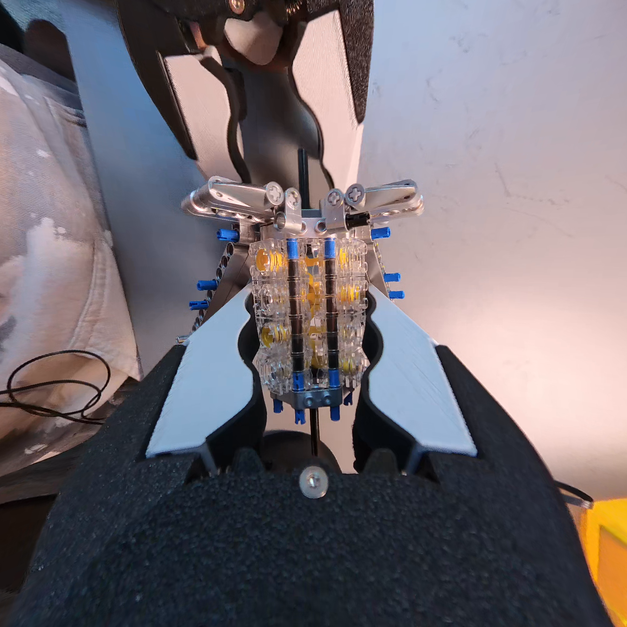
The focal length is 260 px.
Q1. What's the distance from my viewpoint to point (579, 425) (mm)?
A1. 234 millimeters

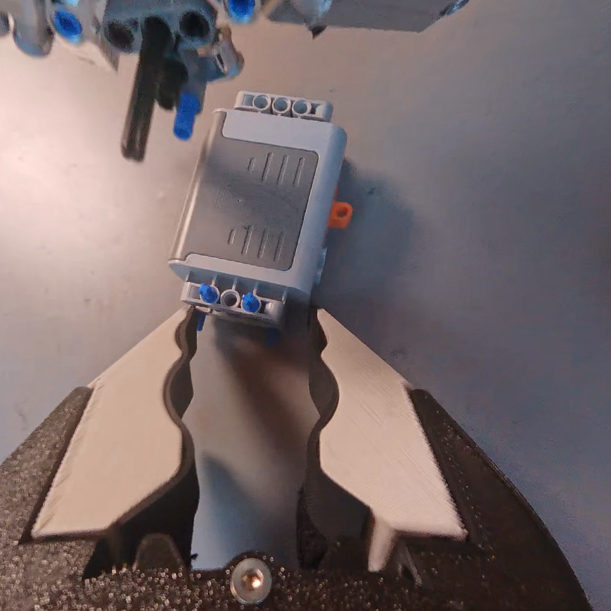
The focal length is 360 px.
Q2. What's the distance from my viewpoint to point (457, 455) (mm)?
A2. 78 millimeters

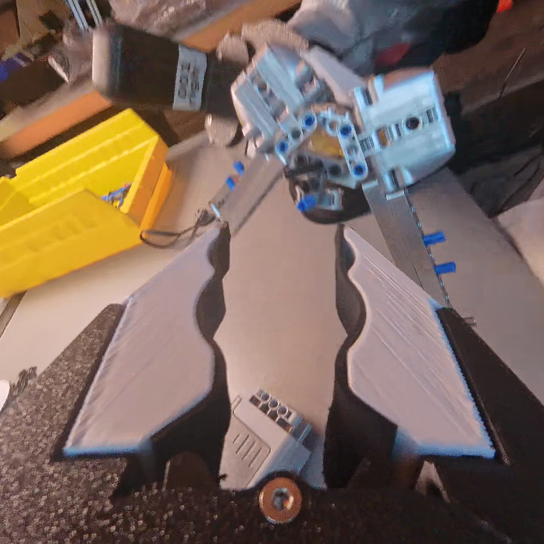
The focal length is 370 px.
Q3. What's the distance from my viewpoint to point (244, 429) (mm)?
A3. 225 millimeters

